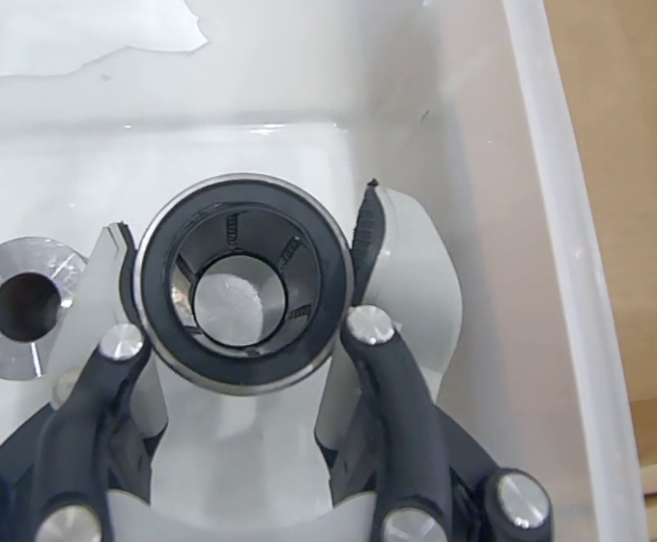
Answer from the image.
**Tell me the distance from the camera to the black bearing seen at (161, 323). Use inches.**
3.9 inches

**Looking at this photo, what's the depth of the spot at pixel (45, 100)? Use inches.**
5.9 inches

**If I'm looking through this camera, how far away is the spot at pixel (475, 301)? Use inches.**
4.8 inches

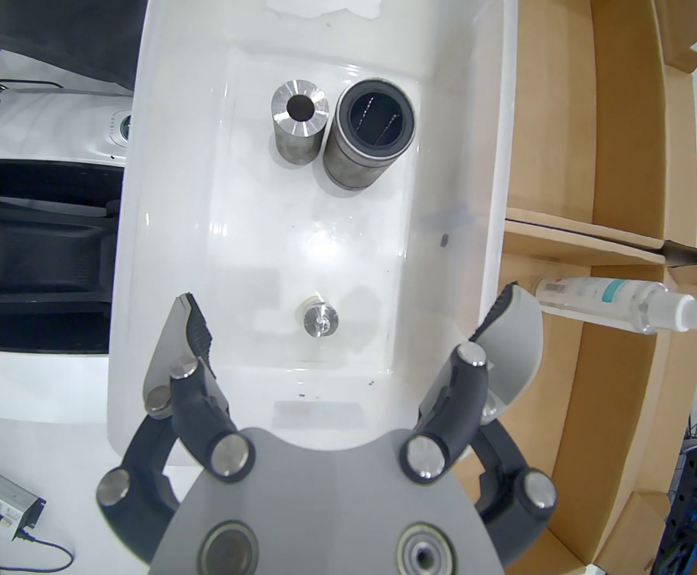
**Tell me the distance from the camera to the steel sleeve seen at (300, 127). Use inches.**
6.7 inches

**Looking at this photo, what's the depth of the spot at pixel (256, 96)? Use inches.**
8.4 inches

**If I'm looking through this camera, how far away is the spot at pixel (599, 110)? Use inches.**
10.3 inches

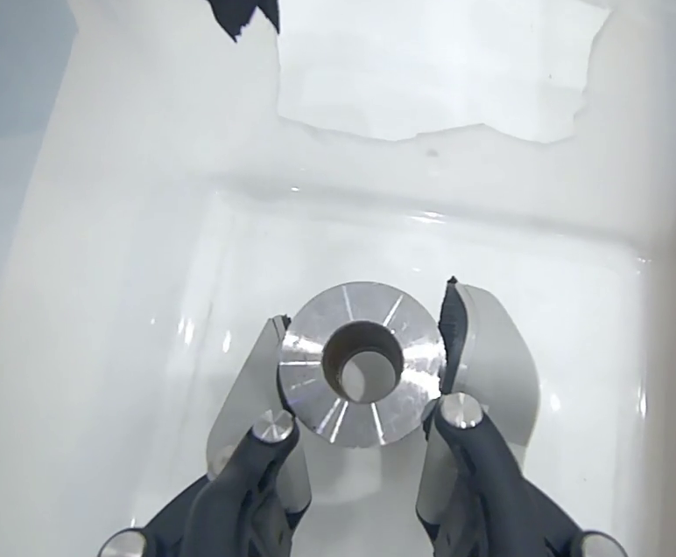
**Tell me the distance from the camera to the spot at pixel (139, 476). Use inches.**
5.5 inches

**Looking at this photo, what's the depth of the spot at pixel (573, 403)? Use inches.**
5.5 inches

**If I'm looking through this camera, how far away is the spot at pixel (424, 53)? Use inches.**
3.9 inches

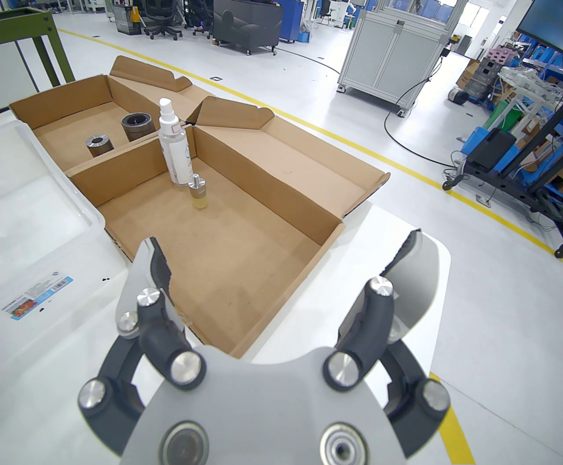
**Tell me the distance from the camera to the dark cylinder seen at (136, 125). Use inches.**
14.0 inches

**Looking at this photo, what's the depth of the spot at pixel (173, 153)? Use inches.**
12.8 inches

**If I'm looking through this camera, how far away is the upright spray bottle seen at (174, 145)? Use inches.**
12.5 inches

